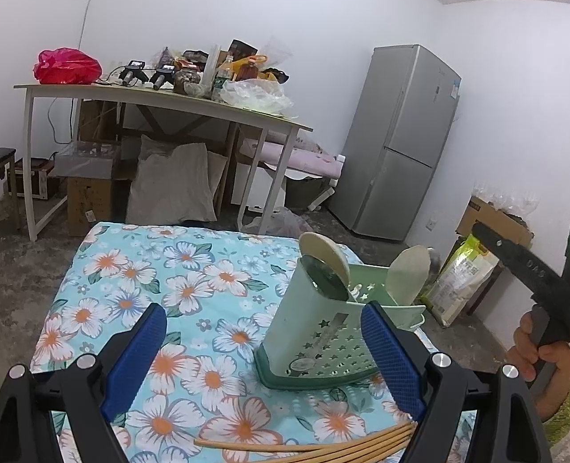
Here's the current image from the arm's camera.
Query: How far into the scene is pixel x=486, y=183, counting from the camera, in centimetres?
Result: Its depth is about 166.1 cm.
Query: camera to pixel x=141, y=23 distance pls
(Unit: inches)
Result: Approximately 57.1 in.
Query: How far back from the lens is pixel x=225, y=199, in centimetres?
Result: 180.5 cm, roughly.
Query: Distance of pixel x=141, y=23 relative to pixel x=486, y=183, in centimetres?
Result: Close to 294.7 cm.
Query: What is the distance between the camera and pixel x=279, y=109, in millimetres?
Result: That's 982 mm.
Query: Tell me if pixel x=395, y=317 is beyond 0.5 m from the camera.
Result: Nope.
